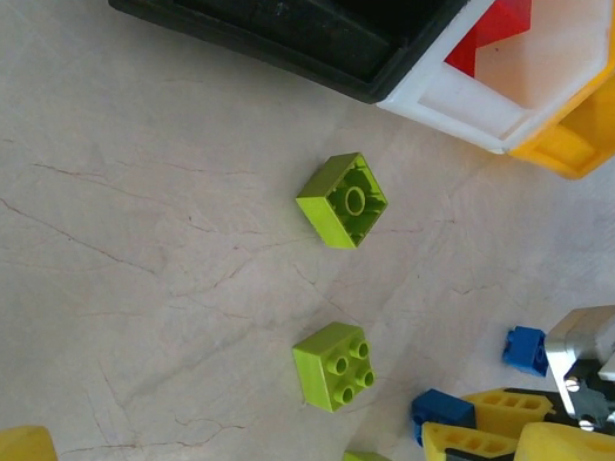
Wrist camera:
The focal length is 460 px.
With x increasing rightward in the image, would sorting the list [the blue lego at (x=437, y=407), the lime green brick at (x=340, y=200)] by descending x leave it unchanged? Yes.
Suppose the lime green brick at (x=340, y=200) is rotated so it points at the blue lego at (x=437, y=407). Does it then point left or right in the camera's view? Right.
